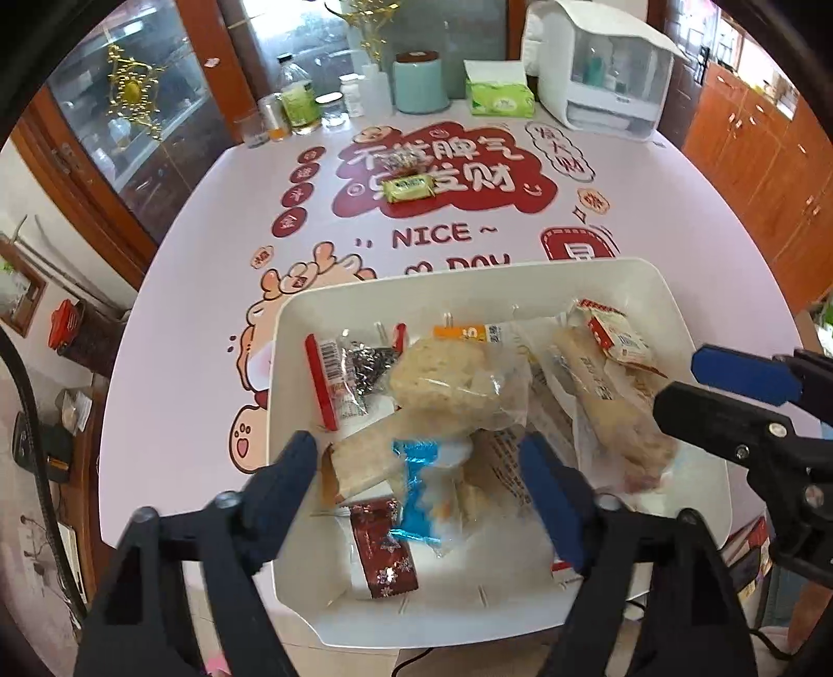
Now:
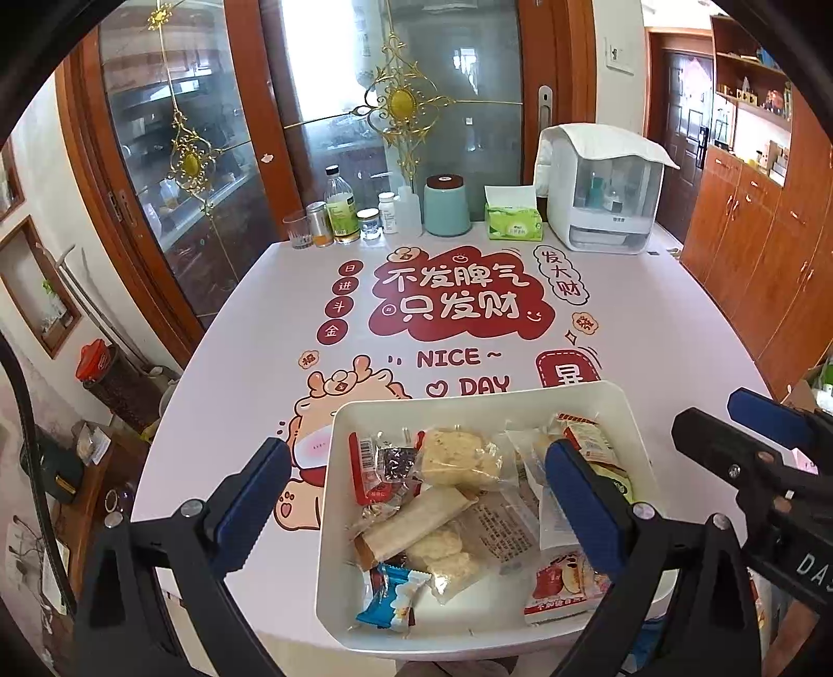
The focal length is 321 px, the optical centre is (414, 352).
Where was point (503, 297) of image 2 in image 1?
[493, 169]
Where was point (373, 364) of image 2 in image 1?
[337, 250]
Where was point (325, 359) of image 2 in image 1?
[280, 253]
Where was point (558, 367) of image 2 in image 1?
[568, 246]
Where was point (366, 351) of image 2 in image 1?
[329, 237]
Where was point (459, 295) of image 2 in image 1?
[441, 167]
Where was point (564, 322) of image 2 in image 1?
[569, 198]
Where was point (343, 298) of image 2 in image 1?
[302, 185]
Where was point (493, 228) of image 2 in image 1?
[476, 102]
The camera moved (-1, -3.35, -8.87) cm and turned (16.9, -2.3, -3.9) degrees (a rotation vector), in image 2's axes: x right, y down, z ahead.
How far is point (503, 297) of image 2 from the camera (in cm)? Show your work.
Match in image 1: (493, 169)
Lens distortion: too large to triangulate
Depth by eye: about 55.0 cm
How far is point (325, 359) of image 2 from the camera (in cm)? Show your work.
Match in image 1: (280, 253)
Lens distortion: too large to triangulate
Depth by eye: about 49.1 cm
